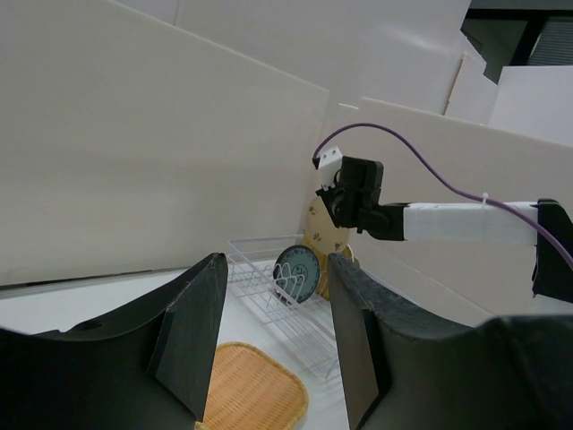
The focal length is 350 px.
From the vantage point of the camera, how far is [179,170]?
0.84m

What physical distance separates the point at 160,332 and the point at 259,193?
972 mm

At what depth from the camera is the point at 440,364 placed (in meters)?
0.05

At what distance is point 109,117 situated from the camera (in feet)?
2.27

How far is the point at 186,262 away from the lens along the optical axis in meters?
0.96

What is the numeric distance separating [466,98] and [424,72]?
467mm

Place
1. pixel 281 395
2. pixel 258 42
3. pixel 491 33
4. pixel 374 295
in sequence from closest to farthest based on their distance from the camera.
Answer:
pixel 374 295 < pixel 281 395 < pixel 258 42 < pixel 491 33

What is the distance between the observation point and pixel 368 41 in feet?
3.66

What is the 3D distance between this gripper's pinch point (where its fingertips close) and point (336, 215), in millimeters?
483

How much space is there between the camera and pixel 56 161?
0.66m

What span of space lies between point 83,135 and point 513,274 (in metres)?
0.95

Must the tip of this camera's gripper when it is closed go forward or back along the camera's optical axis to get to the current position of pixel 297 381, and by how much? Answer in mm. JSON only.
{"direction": "forward", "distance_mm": 473}

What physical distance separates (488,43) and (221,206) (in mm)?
4108

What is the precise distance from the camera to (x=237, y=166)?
3.114ft

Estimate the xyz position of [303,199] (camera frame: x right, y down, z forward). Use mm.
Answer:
(50, -70, 1188)

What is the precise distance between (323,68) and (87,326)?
107.9 cm

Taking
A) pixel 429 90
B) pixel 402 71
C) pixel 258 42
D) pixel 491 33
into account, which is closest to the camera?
pixel 258 42

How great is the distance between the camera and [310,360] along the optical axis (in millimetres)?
714

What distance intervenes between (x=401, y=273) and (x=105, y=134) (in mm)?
806

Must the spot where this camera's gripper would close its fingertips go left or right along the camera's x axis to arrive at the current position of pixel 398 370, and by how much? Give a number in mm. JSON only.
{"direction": "right", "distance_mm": 23}

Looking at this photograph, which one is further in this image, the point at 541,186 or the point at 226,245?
the point at 226,245

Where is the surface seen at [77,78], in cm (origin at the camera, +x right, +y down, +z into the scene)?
(-38.5, -25.8, 63.1)

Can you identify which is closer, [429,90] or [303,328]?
[303,328]

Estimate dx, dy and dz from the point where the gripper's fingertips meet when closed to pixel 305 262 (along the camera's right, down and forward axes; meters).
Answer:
(0.048, 0.092, 0.738)

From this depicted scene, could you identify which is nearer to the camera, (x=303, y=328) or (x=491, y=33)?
(x=303, y=328)

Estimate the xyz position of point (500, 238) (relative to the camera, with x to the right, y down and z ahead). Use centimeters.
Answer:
(28.6, 2.5, 46.9)

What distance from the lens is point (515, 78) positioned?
192.1 centimetres
